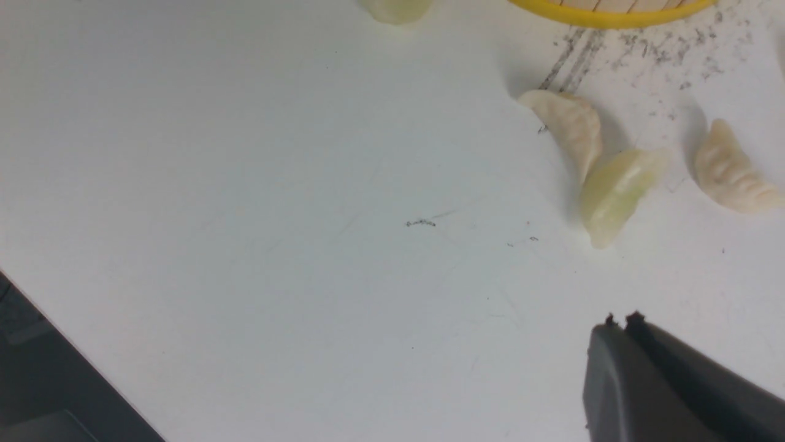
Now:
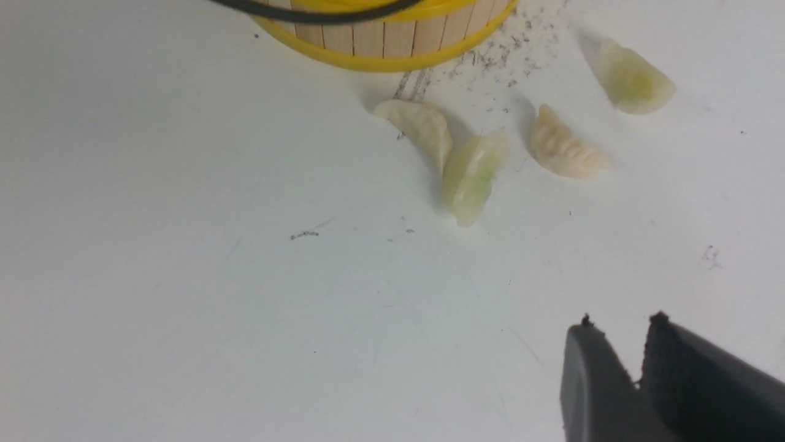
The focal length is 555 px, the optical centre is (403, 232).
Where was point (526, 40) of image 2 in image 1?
[712, 36]
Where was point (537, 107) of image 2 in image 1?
[710, 120]
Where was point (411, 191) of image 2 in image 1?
[543, 195]
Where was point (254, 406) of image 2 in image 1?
[346, 391]
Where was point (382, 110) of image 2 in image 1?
[529, 99]
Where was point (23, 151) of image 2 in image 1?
[155, 87]
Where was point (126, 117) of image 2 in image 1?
[258, 66]
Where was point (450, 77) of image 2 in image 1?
[613, 68]
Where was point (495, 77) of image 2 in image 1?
[666, 75]
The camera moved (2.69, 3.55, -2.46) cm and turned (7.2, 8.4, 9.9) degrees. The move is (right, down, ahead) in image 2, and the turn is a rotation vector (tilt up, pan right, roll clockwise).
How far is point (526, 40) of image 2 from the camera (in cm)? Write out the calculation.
Same point in image 1: (712, 36)
Lens distortion: small
Corrected for the turn = (712, 36) rotated by (-7.2, -8.4, -9.9) degrees = (576, 83)
Shift in x = 576 - 526 = 50 px
Pixels from centre = 576 - 403 = 173 px
Depth = (focal length * move right - pixels from centre * move ahead) / shift = (555 * 2.69 - 173 * (-2.46)) / 50 = (1492.95 - (-425.58)) / 50 = 1918.53 / 50 = 38.4 cm
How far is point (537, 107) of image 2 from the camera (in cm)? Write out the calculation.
Same point in image 1: (710, 120)
Lens distortion: small
Corrected for the turn = (710, 120) rotated by (-7.2, -8.4, -9.9) degrees = (591, 156)
Shift in x = 591 - 537 = 54 px
Pixels from centre = 591 - 403 = 188 px
Depth = (focal length * move right - pixels from centre * move ahead) / shift = (555 * 2.69 - 188 * (-2.46)) / 54 = (1492.95 - (-462.48)) / 54 = 1955.43 / 54 = 36.2 cm
